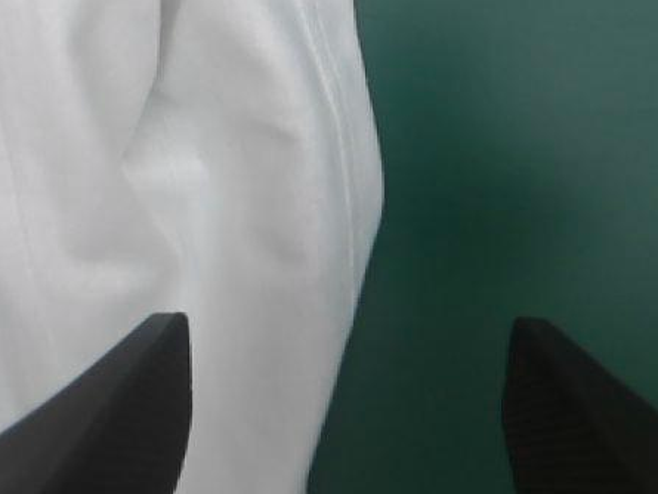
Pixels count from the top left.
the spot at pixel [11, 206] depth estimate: 19.0 cm
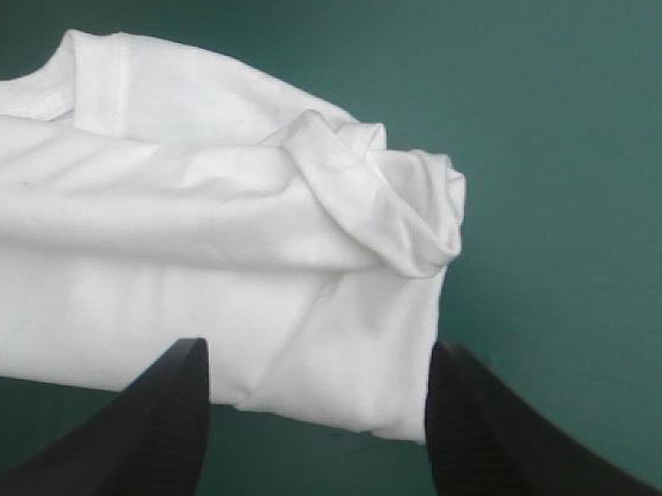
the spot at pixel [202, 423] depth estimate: 11.5 cm
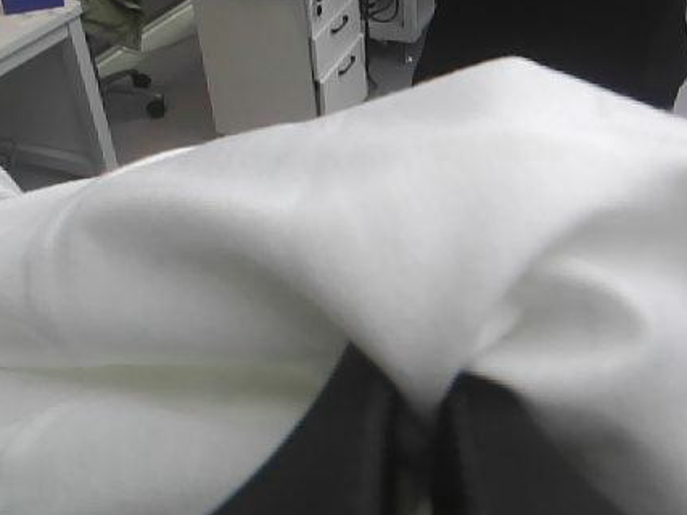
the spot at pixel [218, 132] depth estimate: 277.0 cm
